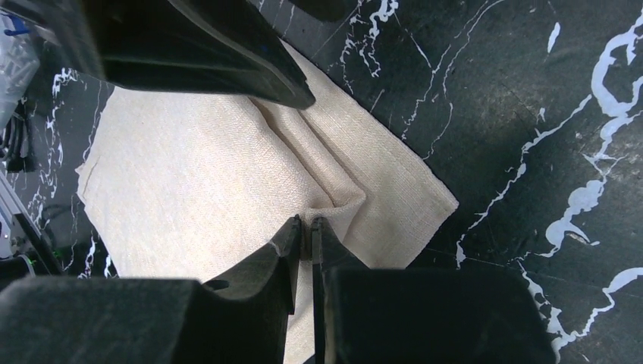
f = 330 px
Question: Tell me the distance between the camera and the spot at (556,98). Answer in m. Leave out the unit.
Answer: 0.123

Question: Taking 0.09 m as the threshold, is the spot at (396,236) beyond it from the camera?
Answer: yes

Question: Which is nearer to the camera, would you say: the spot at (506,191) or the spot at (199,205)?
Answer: spot at (506,191)

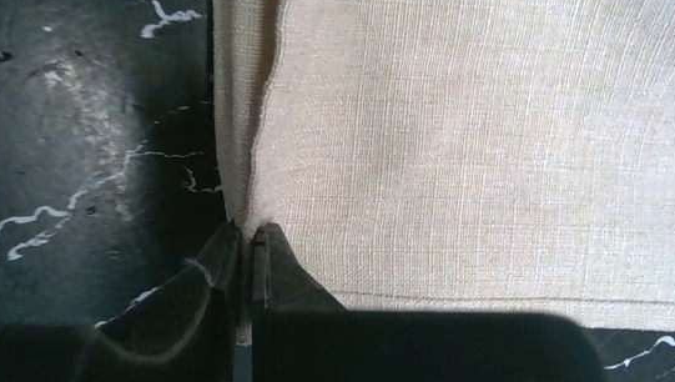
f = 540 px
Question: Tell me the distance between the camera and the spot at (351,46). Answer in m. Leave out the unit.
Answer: 0.151

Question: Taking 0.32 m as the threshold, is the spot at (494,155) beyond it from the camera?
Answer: no

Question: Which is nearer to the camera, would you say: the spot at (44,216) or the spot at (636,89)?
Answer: spot at (44,216)

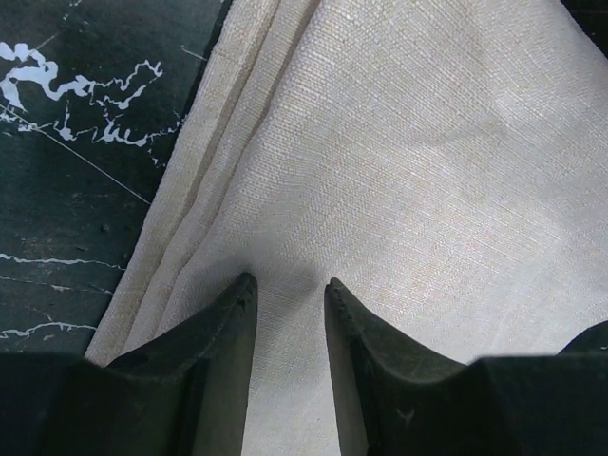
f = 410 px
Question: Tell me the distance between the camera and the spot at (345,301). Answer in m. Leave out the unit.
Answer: 0.112

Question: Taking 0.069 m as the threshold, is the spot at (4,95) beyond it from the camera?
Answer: yes

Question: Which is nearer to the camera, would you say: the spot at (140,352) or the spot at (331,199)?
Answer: spot at (140,352)

